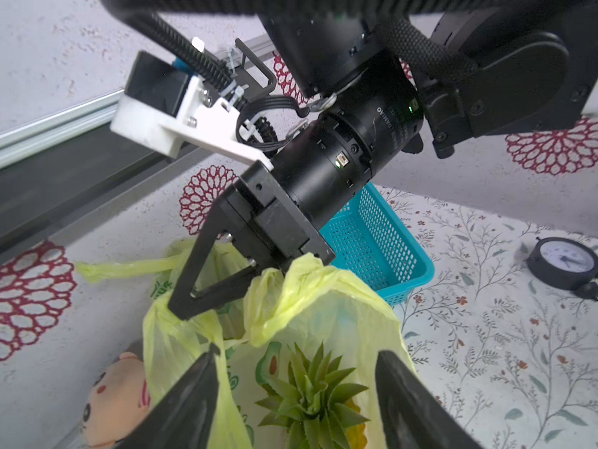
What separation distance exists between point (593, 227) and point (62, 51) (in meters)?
1.00

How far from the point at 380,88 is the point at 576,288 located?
1.811 ft

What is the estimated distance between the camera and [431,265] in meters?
0.43

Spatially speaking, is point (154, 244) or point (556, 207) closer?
point (154, 244)

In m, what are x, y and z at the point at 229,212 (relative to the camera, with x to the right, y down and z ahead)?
(-0.040, -0.006, 0.145)

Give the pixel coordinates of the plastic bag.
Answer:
(323, 307)

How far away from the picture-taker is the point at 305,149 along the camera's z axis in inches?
5.90

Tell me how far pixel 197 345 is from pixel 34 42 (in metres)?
0.40

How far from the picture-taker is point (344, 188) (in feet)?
0.49

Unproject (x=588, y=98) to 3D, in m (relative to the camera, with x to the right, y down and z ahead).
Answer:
(0.128, -0.052, 0.108)

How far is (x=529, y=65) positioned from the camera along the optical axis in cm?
10.7

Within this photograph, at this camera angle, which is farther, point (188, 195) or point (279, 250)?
point (188, 195)

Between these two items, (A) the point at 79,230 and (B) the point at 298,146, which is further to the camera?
(A) the point at 79,230

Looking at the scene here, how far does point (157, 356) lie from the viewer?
0.518ft

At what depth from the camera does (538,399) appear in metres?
0.35

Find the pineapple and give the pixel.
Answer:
(312, 392)

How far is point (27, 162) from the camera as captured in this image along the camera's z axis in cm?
30.1

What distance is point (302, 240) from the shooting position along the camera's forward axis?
0.13 meters

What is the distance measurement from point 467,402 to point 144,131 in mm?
497
